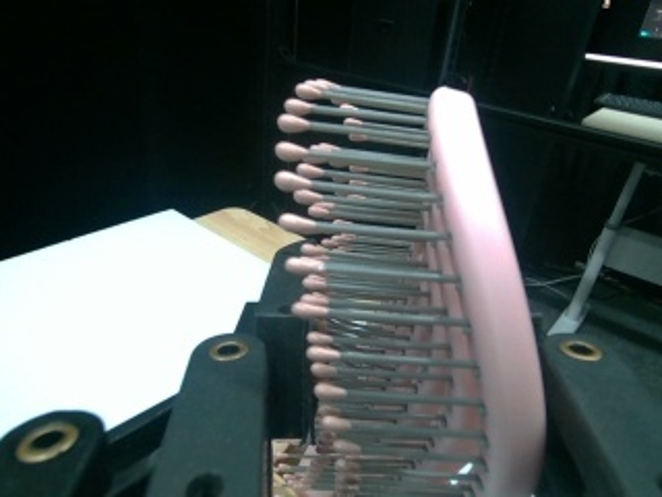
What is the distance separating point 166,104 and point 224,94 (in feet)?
0.62

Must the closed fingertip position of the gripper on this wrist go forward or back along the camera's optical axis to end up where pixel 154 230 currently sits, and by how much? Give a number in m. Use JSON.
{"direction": "forward", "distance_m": 0.399}

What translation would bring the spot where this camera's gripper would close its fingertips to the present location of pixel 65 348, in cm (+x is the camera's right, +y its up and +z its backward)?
(-21.1, -6.9, -22.8)

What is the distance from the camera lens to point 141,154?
1.22m

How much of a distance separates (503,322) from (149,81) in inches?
50.33

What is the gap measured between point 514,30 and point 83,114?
1.35 metres

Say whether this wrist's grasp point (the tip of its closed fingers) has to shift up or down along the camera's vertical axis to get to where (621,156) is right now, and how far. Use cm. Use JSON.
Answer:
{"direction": "up", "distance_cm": 18.3}

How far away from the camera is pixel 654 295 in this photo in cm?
169.9

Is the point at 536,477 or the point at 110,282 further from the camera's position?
the point at 110,282

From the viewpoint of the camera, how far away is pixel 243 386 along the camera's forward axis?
0.07m

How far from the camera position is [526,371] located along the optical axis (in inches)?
2.51

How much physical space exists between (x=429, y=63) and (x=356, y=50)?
25.2 centimetres

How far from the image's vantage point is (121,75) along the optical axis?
1.11 metres

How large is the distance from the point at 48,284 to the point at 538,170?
146.3 cm

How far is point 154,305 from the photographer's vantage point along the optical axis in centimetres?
39.6

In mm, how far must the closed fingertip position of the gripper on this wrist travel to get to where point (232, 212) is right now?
524

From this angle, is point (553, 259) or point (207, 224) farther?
point (553, 259)

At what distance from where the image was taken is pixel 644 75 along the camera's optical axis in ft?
4.03

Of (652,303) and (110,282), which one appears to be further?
(652,303)

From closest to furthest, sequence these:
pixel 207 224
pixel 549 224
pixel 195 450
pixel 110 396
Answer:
1. pixel 195 450
2. pixel 110 396
3. pixel 207 224
4. pixel 549 224

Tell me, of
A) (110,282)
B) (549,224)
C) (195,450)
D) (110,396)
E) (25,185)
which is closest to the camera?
(195,450)

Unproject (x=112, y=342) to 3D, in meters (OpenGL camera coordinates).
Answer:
(-0.170, -0.073, -0.351)

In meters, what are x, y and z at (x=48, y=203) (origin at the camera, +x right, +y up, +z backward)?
(-0.678, 0.107, -1.085)

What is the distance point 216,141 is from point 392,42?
644 millimetres

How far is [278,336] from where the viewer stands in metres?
0.08

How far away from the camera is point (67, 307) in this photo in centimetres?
38.2

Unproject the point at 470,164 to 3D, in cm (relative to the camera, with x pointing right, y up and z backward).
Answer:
(2.4, 1.4, -7.7)
